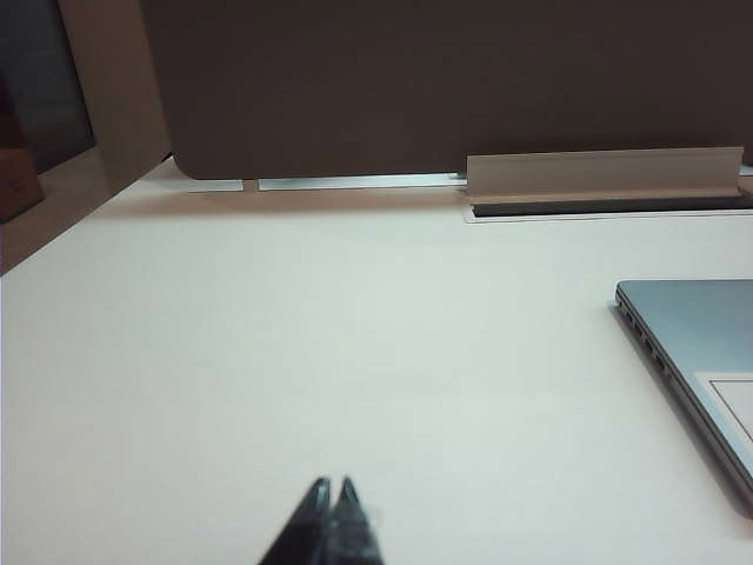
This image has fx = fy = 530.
(1) How far to the side of the end effector does the laptop at (694,324) lie, in centimeters?
Solution: right: 23.6
